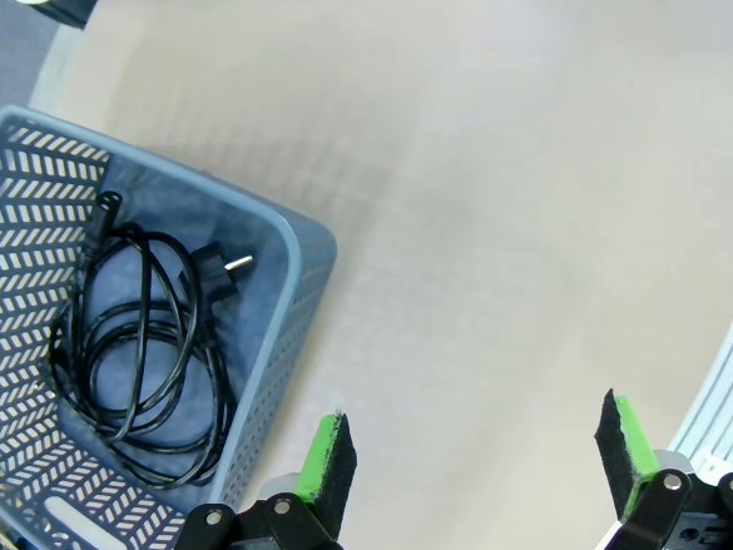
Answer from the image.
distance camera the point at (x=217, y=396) 11.7 inches
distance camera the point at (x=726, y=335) 10.6 inches
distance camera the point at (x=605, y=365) 11.2 inches
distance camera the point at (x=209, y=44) 11.8 inches
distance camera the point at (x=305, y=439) 12.6 inches
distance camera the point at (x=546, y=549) 11.9 inches
